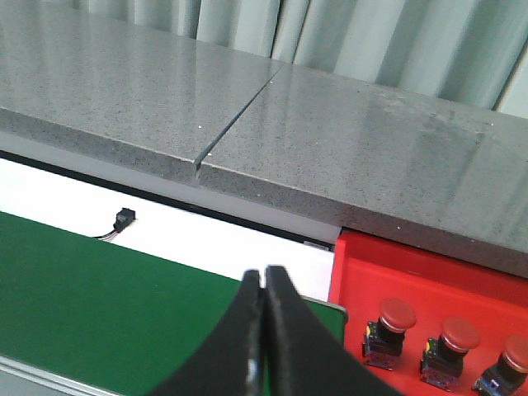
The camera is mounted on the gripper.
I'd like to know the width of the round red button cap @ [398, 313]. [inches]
1.4 inches.
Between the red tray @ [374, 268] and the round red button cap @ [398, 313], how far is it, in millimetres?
170 millimetres.
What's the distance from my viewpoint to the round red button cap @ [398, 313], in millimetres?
417 millimetres.
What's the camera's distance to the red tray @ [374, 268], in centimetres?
58.5 centimetres.
